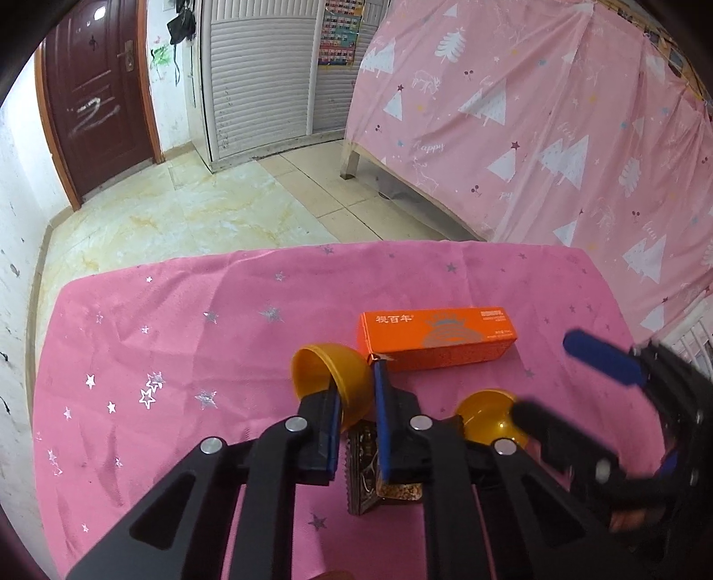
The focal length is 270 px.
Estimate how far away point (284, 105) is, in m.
1.426
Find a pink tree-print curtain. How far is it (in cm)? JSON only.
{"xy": [556, 133], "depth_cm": 65.9}
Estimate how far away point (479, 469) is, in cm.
6.3
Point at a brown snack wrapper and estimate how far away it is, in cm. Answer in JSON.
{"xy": [369, 486], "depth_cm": 10.3}
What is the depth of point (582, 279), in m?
0.229
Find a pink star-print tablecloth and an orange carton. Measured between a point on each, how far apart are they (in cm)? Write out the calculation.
Pink star-print tablecloth: at (178, 348), depth ≈ 13.1 cm
Orange carton: at (439, 341), depth ≈ 13.2 cm
Gap in the image plane ≈ 14.4 cm
Depth gap = 13.2 − 13.1 = 0.1 cm
Straight-line distance = √(gap in the image plane² + depth gap²) = √(14.4² + 0.1²) = 14.4 cm
